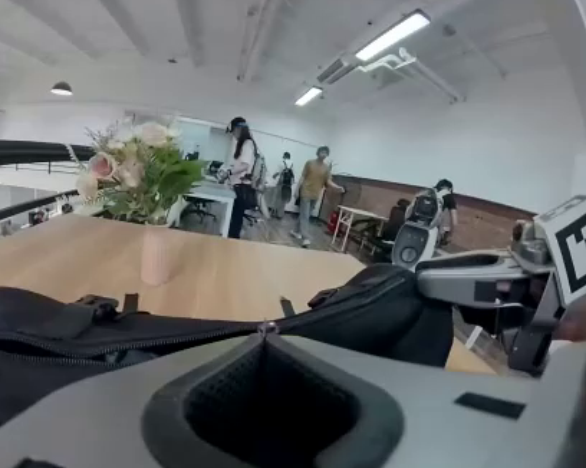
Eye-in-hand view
From the viewpoint of this photo, the surface at (240, 59) is 12.4 feet away.
The camera is separated from the surface at (346, 85) by 12.6 feet.
Looking at the surface at (72, 137) and the surface at (134, 256), the camera sits closer to the surface at (134, 256).
Of the pair the surface at (167, 307) and the surface at (457, 226), the one farther out is the surface at (457, 226).
Measured point to point, the surface at (457, 226) and the surface at (134, 256) are 11.2 feet apart.
Measured point to point, the surface at (240, 59) and the surface at (72, 137) are 14.4 feet apart.
Between the surface at (105, 79) and the surface at (346, 85), the distance is 18.3 feet.
